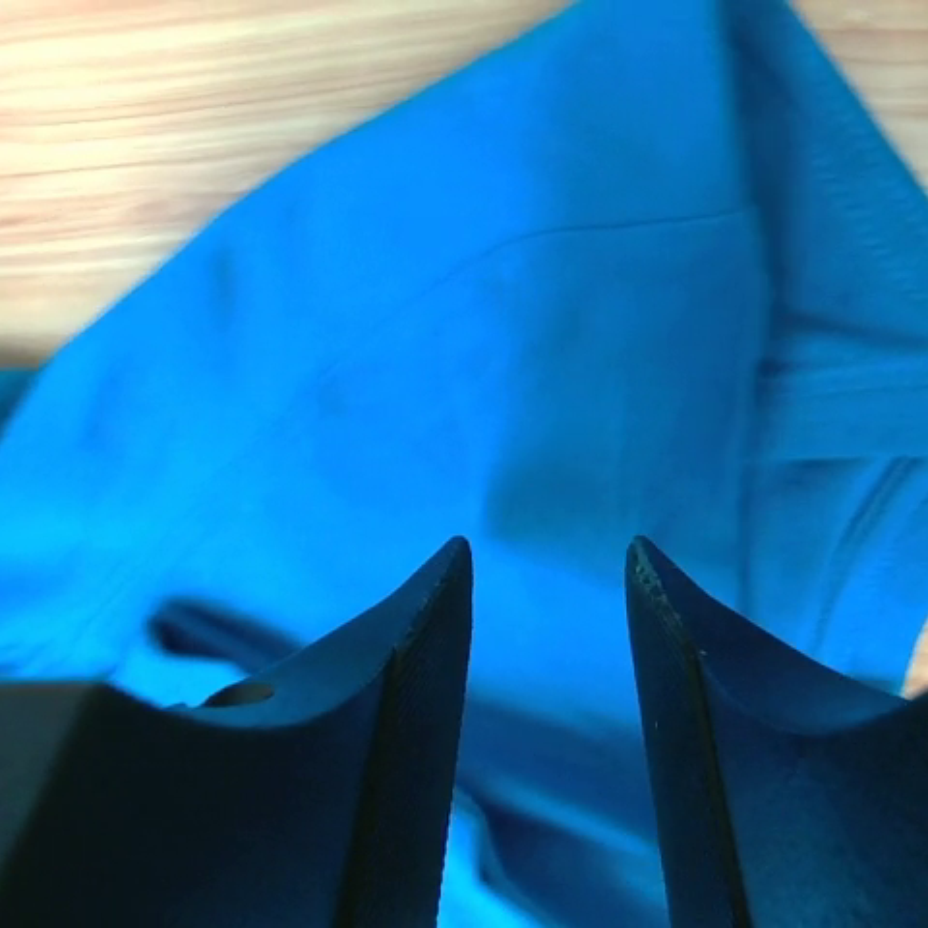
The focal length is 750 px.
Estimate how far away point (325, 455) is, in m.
0.16
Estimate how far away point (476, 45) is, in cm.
12.3
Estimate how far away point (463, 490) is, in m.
0.16
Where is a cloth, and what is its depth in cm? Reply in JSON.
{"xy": [627, 285], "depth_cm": 13.4}
